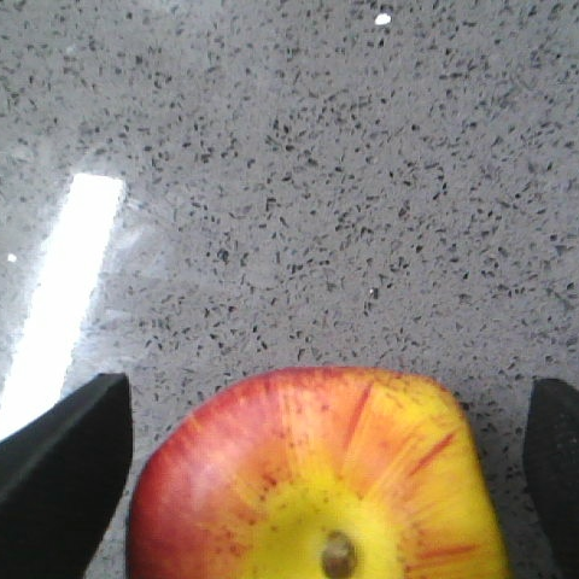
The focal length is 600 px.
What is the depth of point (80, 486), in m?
0.10
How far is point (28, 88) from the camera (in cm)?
18.3
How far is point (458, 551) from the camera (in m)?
0.09
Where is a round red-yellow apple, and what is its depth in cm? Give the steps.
Position in the image: (317, 495)
Opposite edges: (142, 473), (480, 473)
Span in the image = 480 - 142 = 338 px
Physical span ≈ 5.5 cm
Depth = focal length * physical span / span in the image = 600 * 5.5 / 338 = 9.8 cm
